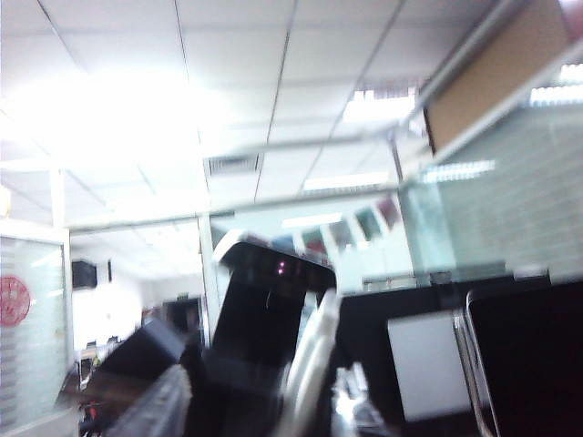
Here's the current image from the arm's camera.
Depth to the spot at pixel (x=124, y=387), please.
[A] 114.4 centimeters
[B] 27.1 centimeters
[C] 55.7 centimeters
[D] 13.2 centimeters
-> [B] 27.1 centimeters
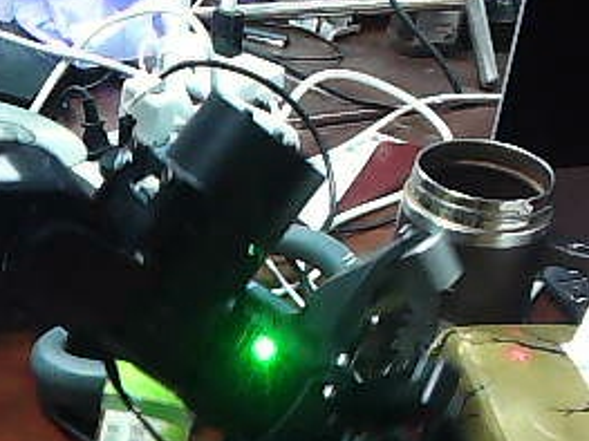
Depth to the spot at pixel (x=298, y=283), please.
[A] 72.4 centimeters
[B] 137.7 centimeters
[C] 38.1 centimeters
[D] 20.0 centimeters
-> [A] 72.4 centimeters
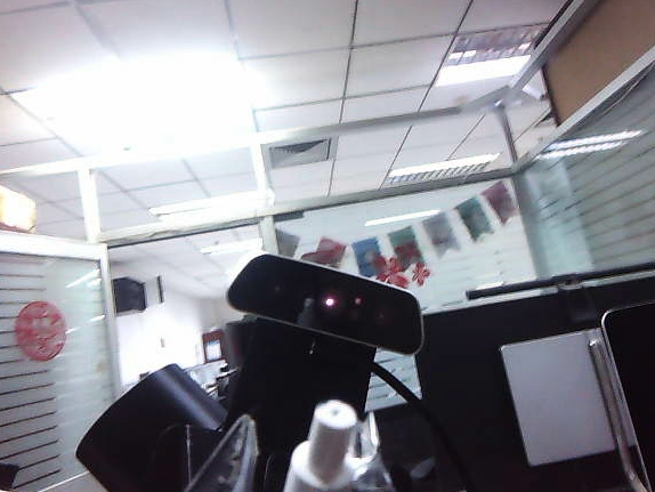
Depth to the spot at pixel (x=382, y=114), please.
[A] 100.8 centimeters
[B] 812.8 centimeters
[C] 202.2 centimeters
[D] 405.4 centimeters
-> [D] 405.4 centimeters
